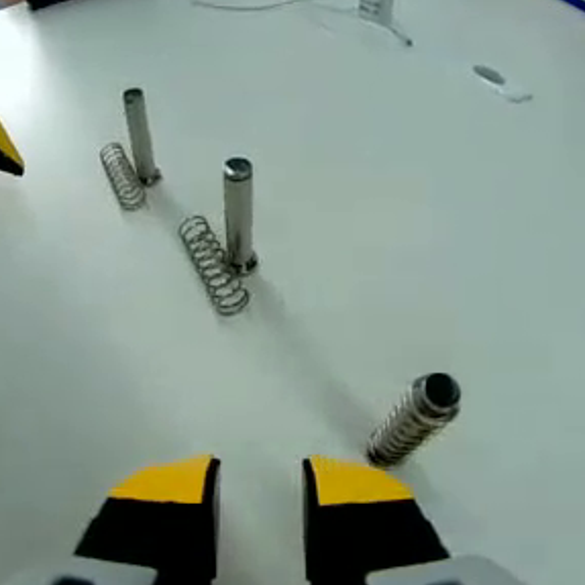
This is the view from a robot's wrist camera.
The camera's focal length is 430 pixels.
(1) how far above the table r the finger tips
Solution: 21mm
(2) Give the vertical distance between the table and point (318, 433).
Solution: 0mm
